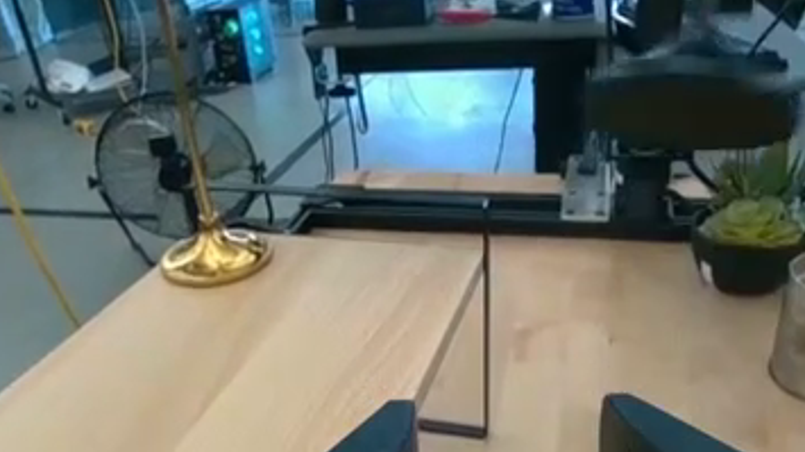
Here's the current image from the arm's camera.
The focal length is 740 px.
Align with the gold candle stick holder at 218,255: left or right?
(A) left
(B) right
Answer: A
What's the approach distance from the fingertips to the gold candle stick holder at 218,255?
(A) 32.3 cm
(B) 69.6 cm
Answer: A
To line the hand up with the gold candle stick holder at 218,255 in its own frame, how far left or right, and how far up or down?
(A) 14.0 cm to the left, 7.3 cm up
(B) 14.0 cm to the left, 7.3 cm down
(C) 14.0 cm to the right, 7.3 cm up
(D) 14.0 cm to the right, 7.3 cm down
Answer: B
